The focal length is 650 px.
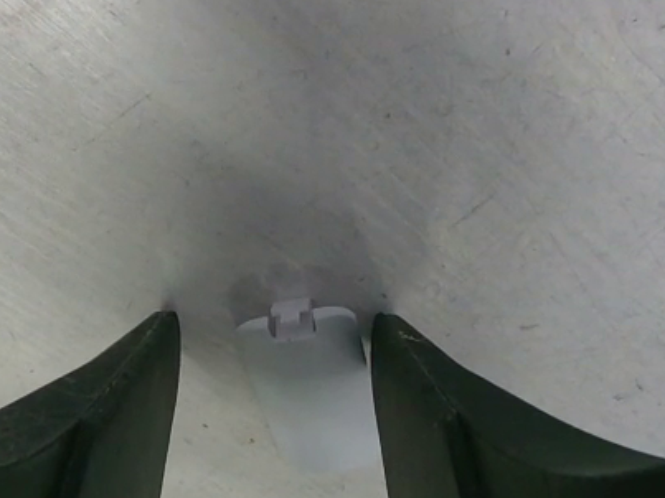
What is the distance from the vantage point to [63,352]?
0.151 meters

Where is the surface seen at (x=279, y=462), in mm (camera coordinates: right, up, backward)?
(-15, -58, -178)

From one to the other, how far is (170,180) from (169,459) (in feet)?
0.287

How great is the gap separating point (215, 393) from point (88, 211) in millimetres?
58

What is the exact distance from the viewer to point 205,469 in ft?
0.585

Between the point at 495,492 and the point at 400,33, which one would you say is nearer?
the point at 495,492

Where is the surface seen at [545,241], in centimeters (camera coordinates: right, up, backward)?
(4.4, 0.2, -13.9)

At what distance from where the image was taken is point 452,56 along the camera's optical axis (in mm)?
115

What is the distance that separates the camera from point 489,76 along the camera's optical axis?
0.117m

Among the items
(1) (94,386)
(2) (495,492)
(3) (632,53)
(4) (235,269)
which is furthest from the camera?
(4) (235,269)

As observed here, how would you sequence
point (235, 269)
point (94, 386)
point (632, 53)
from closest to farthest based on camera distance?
point (94, 386) < point (632, 53) < point (235, 269)

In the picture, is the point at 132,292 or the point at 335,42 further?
the point at 132,292

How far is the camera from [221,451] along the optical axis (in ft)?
0.571

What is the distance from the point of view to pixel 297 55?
0.371ft

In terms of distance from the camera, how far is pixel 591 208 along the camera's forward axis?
0.135m

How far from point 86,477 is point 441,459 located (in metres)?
0.043

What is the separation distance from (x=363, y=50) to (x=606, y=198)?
0.059 m

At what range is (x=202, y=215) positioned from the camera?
13.1 centimetres

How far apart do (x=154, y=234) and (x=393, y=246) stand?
50 millimetres

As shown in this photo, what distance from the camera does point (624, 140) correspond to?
0.126 m

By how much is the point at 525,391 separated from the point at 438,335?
0.031m

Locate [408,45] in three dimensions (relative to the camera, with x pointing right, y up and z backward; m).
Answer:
(0.013, 0.035, -0.113)

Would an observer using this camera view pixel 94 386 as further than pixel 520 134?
No
